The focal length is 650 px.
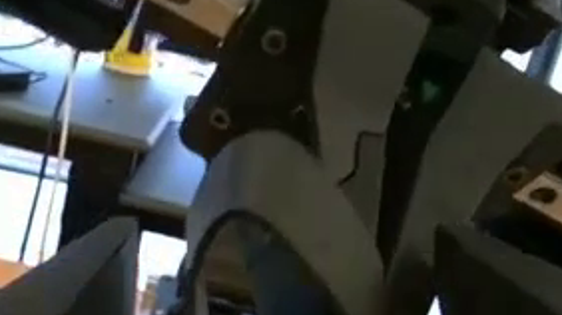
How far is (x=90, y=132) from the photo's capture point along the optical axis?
0.91 m

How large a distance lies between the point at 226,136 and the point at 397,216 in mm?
44

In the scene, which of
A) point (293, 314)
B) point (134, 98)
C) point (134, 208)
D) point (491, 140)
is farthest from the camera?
point (134, 98)

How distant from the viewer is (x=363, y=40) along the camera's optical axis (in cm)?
12.8

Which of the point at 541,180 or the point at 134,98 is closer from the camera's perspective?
the point at 541,180

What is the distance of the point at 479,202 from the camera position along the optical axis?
13.1 cm

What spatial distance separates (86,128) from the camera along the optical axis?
90.9cm

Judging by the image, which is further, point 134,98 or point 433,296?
point 134,98

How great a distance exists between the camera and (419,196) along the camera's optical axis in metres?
0.12

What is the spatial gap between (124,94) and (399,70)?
3.469ft

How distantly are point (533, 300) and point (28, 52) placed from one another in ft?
4.02

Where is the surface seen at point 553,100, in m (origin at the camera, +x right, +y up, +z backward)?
(0.056, 0.012, -0.140)

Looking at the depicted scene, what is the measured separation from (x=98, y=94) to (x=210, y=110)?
996mm

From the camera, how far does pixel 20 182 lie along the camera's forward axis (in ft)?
9.60

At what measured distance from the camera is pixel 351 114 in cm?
12.6

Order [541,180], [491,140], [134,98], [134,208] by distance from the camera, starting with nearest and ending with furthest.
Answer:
[491,140] → [541,180] → [134,208] → [134,98]

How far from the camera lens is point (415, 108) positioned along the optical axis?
14.0 centimetres

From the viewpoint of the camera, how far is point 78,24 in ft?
0.51

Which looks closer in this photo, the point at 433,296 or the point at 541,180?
the point at 433,296

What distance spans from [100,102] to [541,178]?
3.162ft

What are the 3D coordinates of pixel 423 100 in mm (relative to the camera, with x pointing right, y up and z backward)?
(30, 12, -141)

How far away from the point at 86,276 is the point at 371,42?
7.4 cm

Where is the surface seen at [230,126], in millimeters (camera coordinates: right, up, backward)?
(-12, 7, -144)
